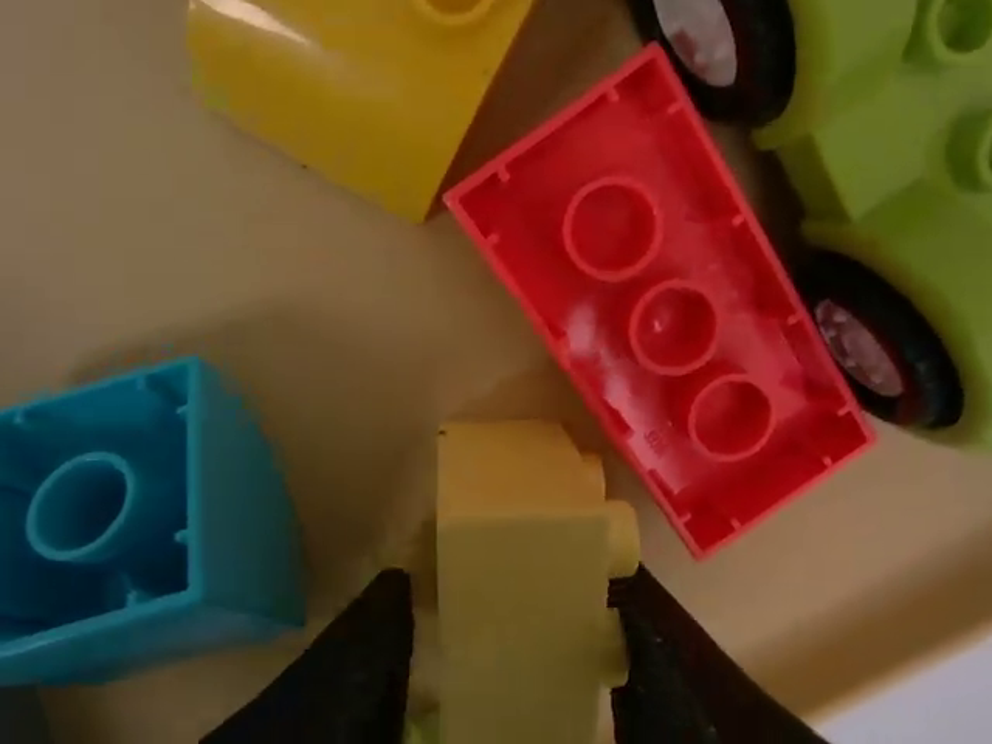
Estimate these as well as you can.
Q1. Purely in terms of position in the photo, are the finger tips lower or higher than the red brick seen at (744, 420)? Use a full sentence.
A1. In the photo, the finger tips appear lower than the red brick seen at (744, 420).

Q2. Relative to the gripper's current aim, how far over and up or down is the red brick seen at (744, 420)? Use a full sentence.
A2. To line the gripper up with the red brick seen at (744, 420), it should move 34 mm to the right and 28 mm up.

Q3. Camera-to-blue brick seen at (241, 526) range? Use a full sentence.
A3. The photo places the blue brick seen at (241, 526) at a depth of 80 mm.

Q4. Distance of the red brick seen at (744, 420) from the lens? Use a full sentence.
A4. The depth of the red brick seen at (744, 420) is 88 mm.

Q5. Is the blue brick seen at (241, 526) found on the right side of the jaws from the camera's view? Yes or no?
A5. No

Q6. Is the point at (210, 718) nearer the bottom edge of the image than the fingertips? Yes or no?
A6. Yes.

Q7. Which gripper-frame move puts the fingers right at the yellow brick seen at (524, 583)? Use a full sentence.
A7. The displacement from the fingertips to the yellow brick seen at (524, 583) in the end-effector frame is 1 mm to the right, 20 mm up and 17 mm back.

